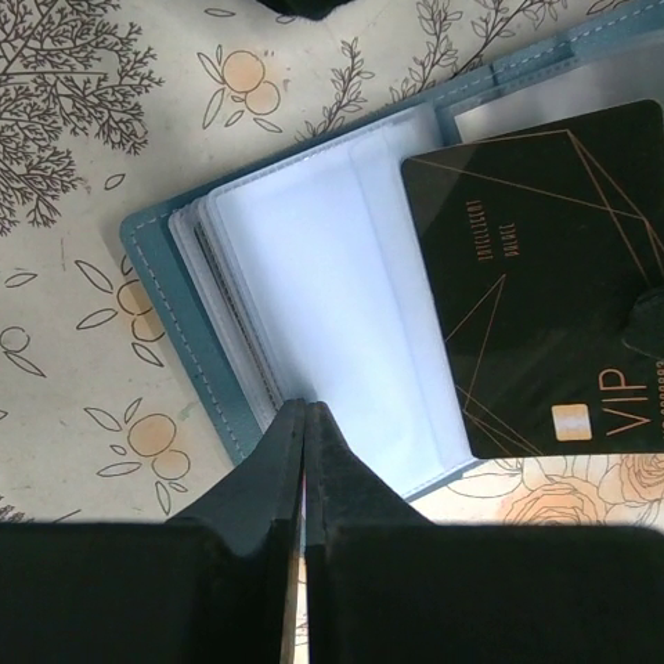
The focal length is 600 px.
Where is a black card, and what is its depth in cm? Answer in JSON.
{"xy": [538, 201], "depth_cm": 13.3}
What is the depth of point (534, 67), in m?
0.151
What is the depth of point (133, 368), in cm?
15.3
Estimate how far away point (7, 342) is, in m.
0.145
